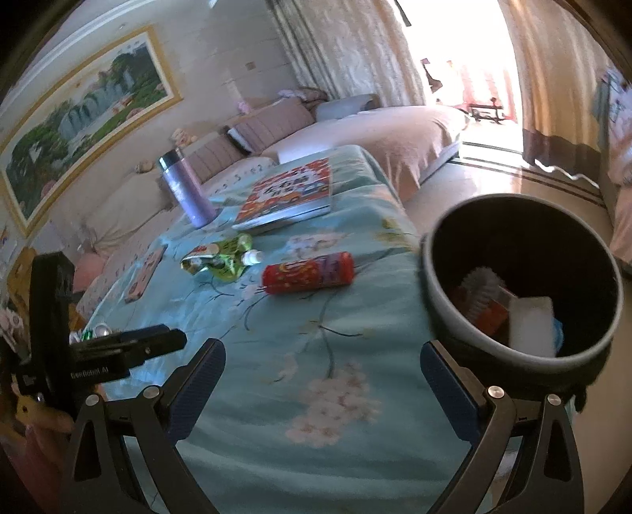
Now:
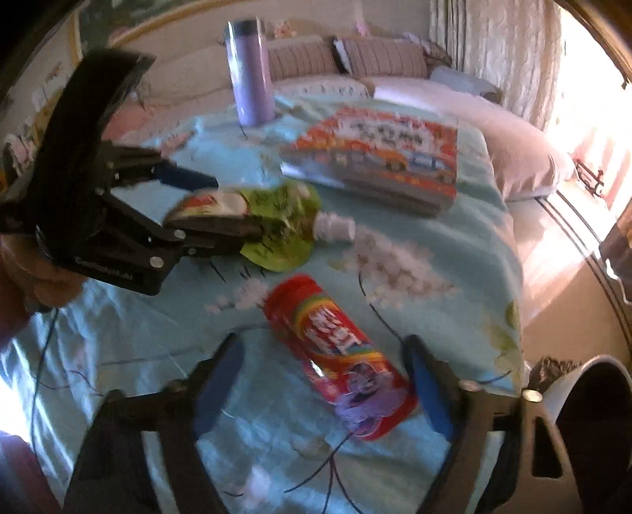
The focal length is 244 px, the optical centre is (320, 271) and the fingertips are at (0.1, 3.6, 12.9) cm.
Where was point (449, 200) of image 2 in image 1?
[328, 198]
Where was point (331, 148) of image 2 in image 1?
[258, 209]
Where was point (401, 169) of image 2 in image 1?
[298, 198]
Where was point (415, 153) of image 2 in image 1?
[304, 186]
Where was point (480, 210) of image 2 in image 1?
[354, 192]
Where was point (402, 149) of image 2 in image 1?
[297, 188]
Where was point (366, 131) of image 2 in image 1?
[274, 191]
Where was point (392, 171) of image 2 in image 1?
[293, 202]
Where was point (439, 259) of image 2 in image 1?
[337, 227]
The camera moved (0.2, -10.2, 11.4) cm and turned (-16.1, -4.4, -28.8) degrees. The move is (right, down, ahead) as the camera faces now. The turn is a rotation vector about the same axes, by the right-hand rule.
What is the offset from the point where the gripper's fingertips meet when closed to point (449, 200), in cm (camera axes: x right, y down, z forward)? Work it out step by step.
In image 1: (328, 198)
Lens distortion: too large to triangulate
Depth ≈ 16.1 cm
Right of the camera ≈ 9.8 cm
Down from the camera ≈ -5.4 cm
Offset = (right, down, depth) - fingertips = (9.8, -5.4, 16.1) - (0.1, 3.6, 12.9) = (9.7, -9.0, 3.2) cm
Is that point where the fingertips would close? no
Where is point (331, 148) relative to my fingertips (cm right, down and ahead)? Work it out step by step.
In image 1: (258, 209)
Lens distortion: too large to triangulate
Depth ≈ 20.5 cm
Right of the camera ≈ 1.0 cm
Down from the camera ≈ -11.4 cm
Offset = (right, down, depth) - fingertips = (1.0, -11.4, 20.5) - (0.1, 3.6, 12.9) = (0.9, -15.0, 7.6) cm
Is that point where the fingertips would close? no
